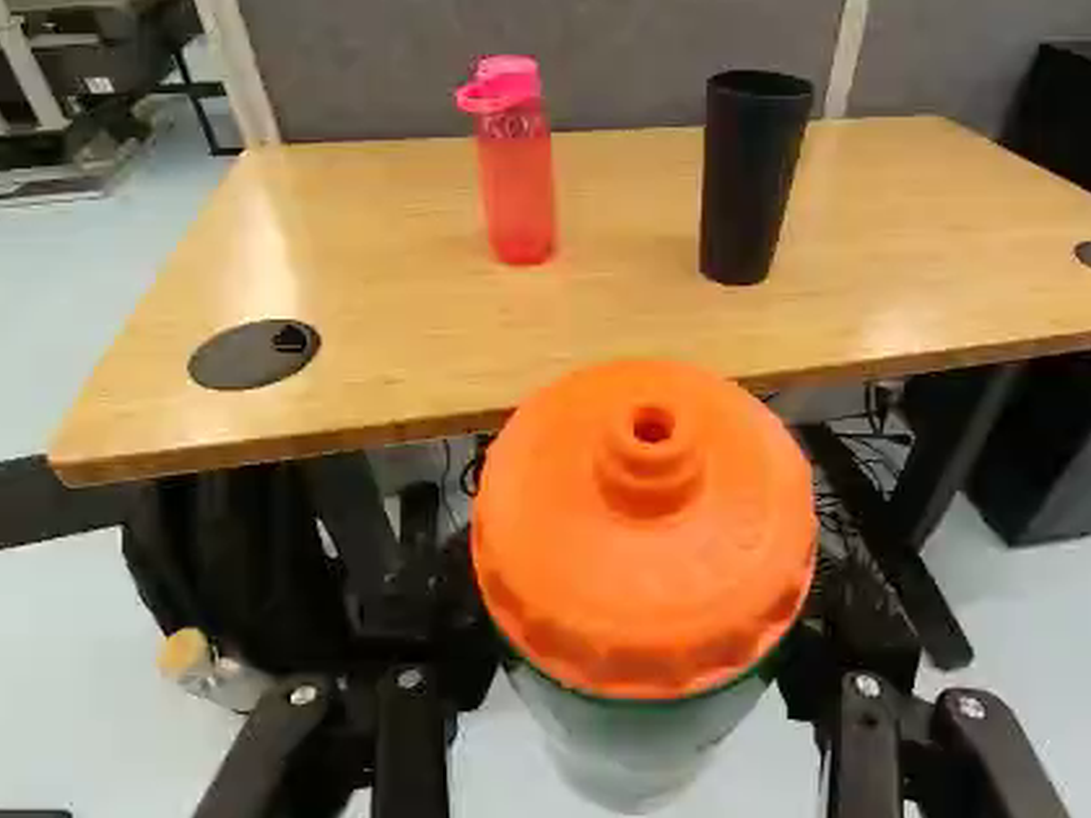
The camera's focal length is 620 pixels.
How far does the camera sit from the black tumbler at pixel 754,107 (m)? About 0.478 meters.
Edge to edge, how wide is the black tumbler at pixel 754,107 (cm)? About 7.3 centimeters.
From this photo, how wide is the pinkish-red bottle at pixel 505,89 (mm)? About 62 millimeters.
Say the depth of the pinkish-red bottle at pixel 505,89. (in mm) About 506 millimeters.
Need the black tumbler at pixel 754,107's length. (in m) About 0.185 meters.
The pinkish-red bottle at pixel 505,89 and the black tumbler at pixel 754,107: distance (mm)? About 204 millimeters.
